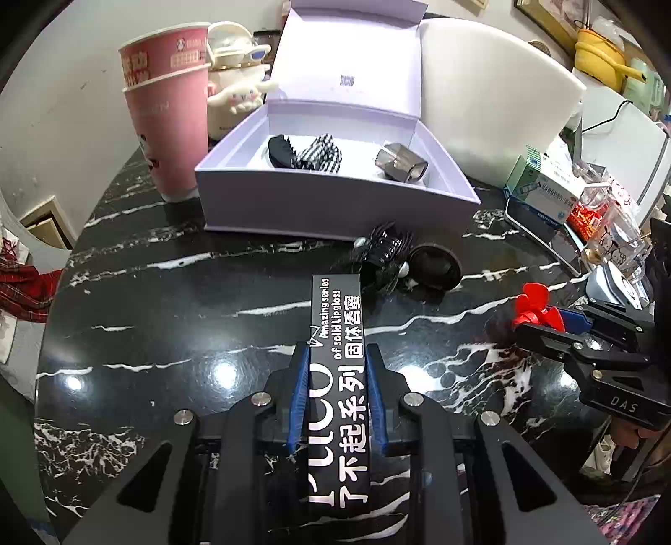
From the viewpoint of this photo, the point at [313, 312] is 4.9 inches away.
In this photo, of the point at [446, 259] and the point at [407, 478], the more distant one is the point at [446, 259].
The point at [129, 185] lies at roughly 9.6 inches from the camera.
